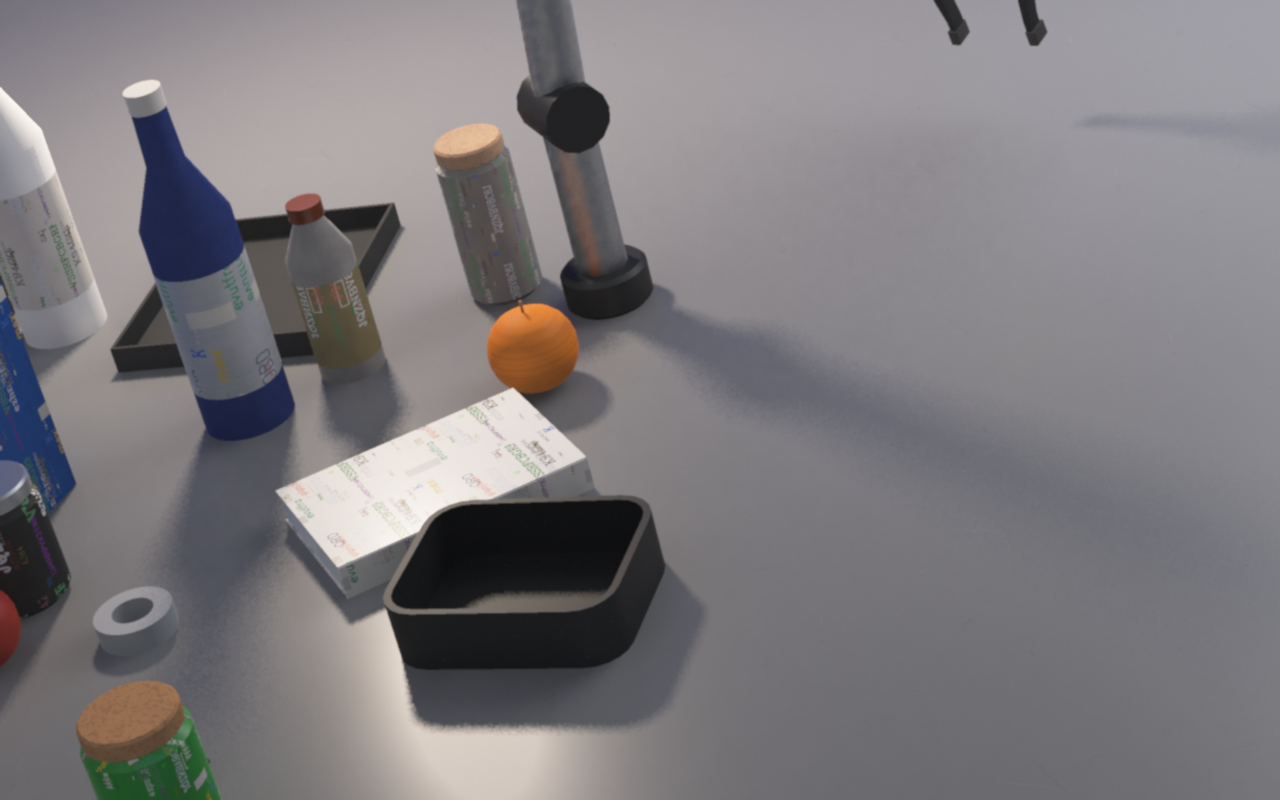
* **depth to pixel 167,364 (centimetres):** 244
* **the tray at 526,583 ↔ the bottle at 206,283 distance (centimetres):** 40
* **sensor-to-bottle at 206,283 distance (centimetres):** 223
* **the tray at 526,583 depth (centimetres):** 203
